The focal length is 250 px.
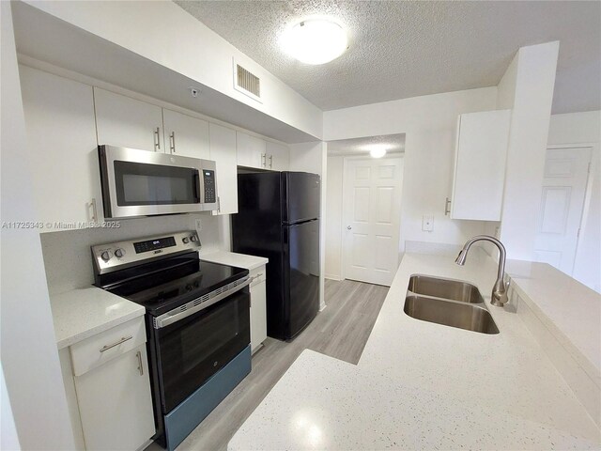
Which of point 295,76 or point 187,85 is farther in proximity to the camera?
point 295,76

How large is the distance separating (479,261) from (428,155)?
1024 millimetres

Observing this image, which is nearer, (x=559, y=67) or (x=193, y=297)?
(x=193, y=297)

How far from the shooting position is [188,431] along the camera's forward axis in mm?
1512

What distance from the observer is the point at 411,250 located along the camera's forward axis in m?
2.45

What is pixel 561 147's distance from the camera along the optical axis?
2717mm

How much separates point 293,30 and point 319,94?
0.93 meters

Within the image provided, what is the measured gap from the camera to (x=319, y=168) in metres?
2.87

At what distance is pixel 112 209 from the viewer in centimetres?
128

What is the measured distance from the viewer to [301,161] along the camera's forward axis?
2.95m

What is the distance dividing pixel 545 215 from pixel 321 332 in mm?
2843

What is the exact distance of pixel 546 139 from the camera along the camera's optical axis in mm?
1560

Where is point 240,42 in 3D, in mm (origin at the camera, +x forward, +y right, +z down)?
(1479, -353, -1080)

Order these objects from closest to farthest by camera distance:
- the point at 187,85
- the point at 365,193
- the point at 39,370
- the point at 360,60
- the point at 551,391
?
the point at 551,391 < the point at 39,370 < the point at 187,85 < the point at 360,60 < the point at 365,193

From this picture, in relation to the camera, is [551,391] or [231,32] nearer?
[551,391]

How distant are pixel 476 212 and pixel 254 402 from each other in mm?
2075

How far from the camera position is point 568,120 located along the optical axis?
2684 millimetres

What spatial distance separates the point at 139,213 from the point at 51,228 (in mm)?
357

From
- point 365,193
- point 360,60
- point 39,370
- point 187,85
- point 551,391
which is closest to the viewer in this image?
point 551,391

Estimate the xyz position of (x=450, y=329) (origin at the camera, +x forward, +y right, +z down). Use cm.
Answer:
(110, 66, 45)

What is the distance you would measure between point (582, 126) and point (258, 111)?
133 inches

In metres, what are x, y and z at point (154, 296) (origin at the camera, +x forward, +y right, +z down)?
(1.43, -0.84, 0.41)

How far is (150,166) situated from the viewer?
57.0 inches
